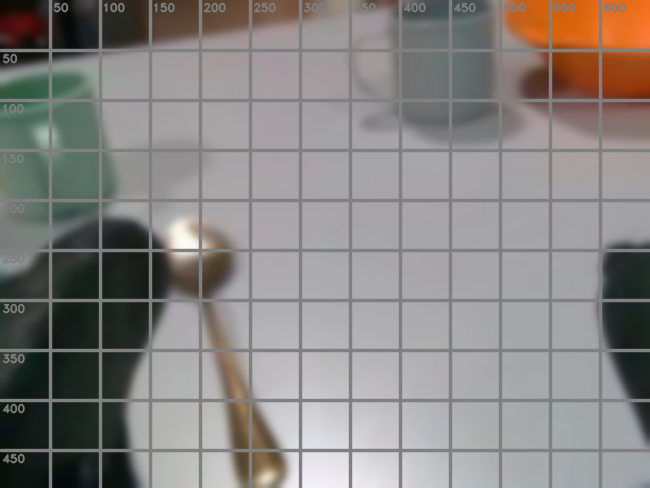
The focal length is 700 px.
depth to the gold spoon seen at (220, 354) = 0.323 m
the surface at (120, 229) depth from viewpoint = 0.090 m
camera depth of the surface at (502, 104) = 0.535 m
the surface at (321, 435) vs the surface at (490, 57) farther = the surface at (490, 57)
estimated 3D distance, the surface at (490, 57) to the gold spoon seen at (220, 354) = 0.311 m
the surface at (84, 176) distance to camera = 0.442 m
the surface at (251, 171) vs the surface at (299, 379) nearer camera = the surface at (299, 379)
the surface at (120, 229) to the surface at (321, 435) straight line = 0.208 m
